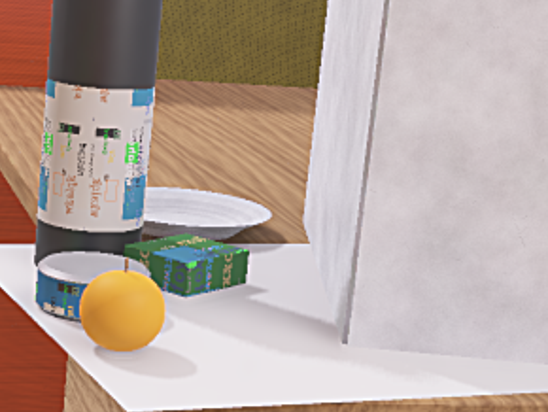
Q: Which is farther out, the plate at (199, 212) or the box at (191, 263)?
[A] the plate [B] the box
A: [A] the plate
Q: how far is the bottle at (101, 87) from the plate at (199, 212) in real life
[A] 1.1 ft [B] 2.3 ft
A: [A] 1.1 ft
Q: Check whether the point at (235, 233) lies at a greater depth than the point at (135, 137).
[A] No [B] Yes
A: [B] Yes
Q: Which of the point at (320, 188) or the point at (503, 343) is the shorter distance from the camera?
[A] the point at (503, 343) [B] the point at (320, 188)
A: [A] the point at (503, 343)
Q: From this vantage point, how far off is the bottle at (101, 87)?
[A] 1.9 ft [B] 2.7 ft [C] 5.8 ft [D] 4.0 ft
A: [D] 4.0 ft
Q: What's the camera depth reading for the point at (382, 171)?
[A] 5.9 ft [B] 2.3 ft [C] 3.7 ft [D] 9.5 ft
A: [C] 3.7 ft
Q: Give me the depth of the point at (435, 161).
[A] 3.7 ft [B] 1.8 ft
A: [A] 3.7 ft
